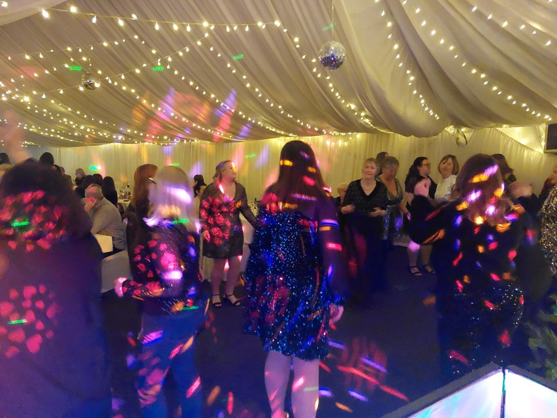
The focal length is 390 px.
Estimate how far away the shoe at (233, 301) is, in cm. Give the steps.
Edges: (225, 294), (240, 304)
Real size parallel to the image plane ~ 21.0 cm
Size in the image = sqrt((240 - 225)**2 + (304 - 294)**2) = 18 px
Distance = focal length * real size / size in the image = 390 * 21.0 / 18 = 455.0 cm
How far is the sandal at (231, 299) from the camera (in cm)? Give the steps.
Edges: (225, 294), (240, 305)
Real size parallel to the image plane ~ 20.9 cm
Size in the image = sqrt((240 - 225)**2 + (305 - 294)**2) = 19 px
Distance = focal length * real size / size in the image = 390 * 20.9 / 19 = 429.0 cm
